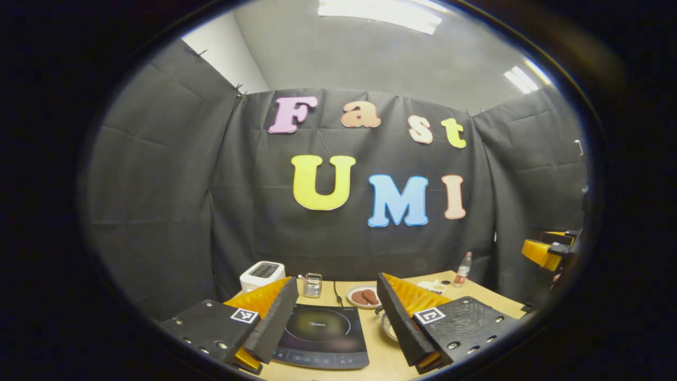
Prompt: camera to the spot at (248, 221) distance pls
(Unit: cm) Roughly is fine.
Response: around 88 cm

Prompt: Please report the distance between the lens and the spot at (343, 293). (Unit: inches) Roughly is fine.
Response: around 28 in

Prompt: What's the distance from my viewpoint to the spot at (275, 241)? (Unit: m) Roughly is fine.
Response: around 0.89 m

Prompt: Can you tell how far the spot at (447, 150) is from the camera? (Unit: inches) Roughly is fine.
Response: around 39 in

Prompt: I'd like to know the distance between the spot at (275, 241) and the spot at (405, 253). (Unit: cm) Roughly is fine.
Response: around 78 cm

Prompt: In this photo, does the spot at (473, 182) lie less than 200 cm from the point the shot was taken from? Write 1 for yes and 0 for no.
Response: 1

